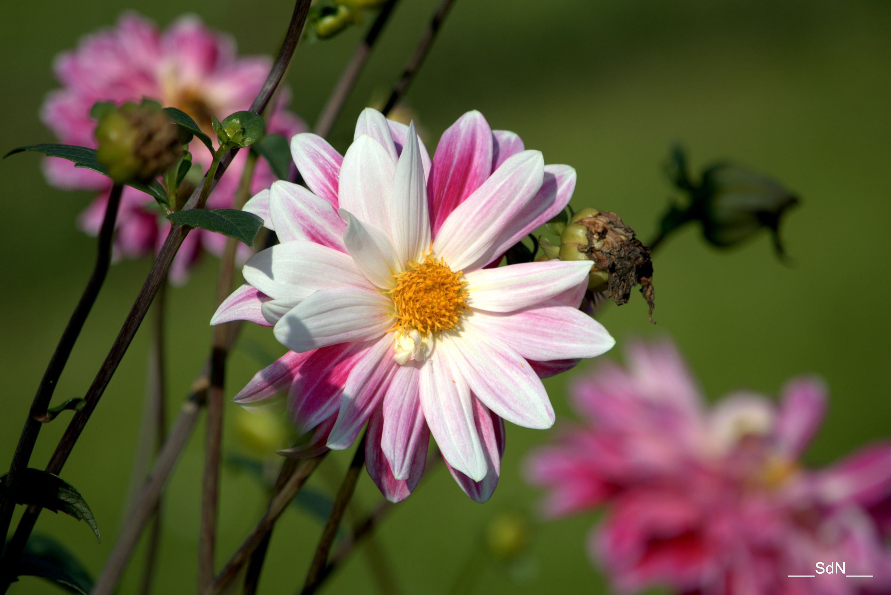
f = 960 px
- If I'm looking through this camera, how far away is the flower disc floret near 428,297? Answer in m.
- 0.267m
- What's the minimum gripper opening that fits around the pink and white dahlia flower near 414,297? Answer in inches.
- 3.7in
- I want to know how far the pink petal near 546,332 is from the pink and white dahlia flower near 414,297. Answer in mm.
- 39mm
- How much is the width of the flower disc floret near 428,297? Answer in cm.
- 2.1cm
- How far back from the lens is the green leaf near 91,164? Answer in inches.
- 8.9in
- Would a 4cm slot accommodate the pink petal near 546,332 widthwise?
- yep
